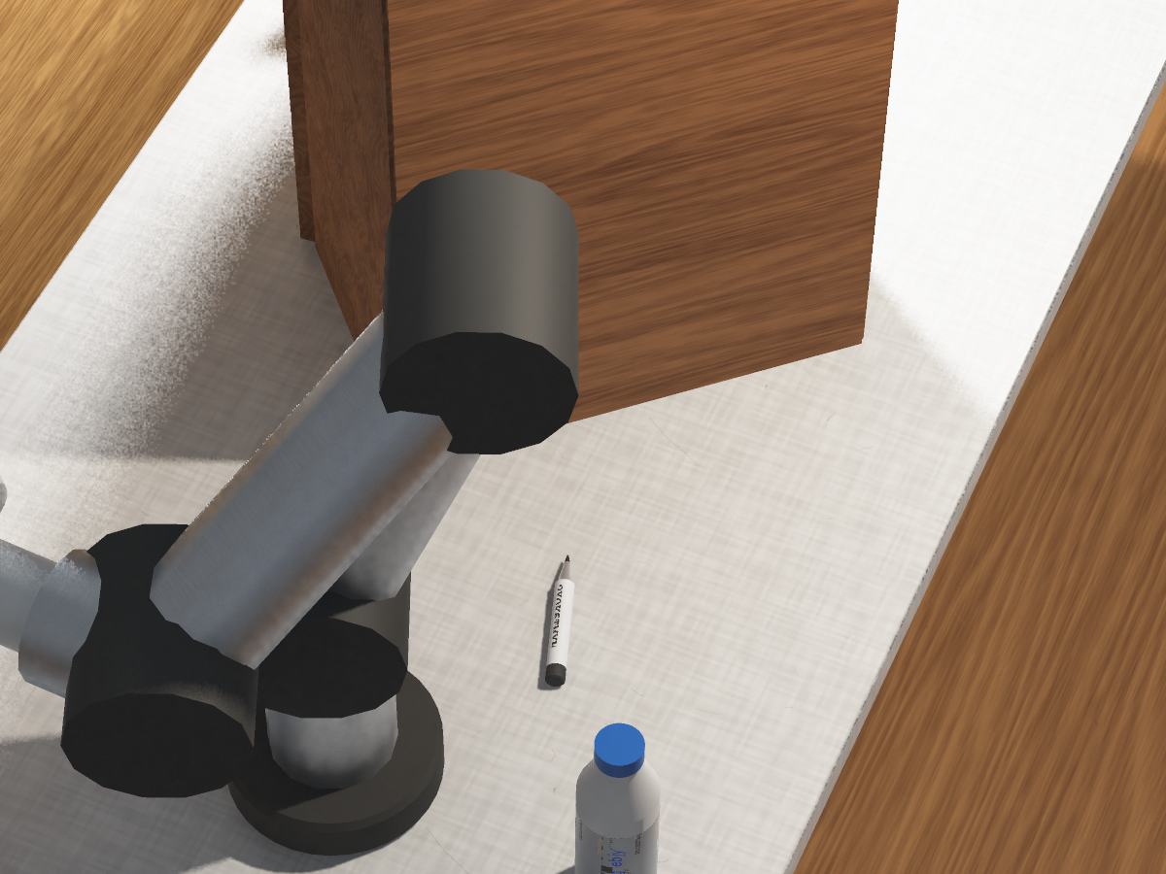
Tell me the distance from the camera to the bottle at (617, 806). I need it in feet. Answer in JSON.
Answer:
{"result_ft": 7.2}
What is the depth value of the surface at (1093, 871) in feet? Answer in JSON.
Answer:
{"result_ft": 10.0}
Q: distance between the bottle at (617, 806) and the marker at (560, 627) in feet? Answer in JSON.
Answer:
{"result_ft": 0.8}
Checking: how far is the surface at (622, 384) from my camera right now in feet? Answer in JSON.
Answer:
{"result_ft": 8.3}
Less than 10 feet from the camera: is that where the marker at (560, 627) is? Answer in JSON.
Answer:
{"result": true}
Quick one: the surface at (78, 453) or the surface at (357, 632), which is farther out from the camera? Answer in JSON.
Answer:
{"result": "surface at (78, 453)"}
